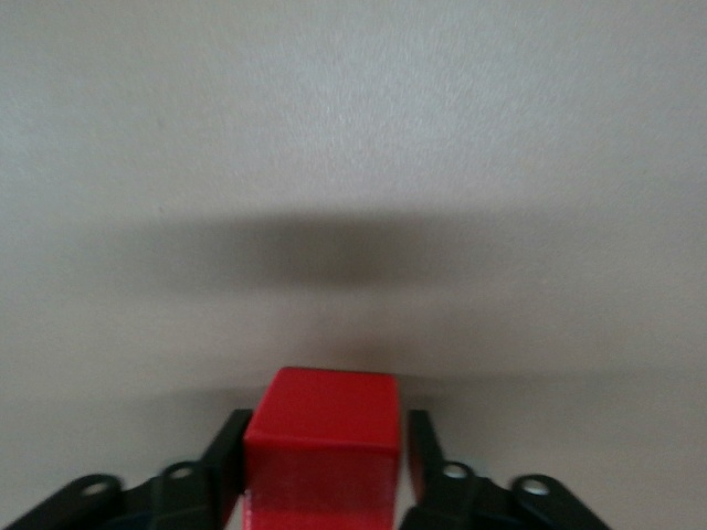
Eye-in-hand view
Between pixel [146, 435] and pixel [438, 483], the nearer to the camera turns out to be pixel [438, 483].
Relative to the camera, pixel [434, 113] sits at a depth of 14.4 cm.
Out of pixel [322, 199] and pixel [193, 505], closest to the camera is pixel [193, 505].
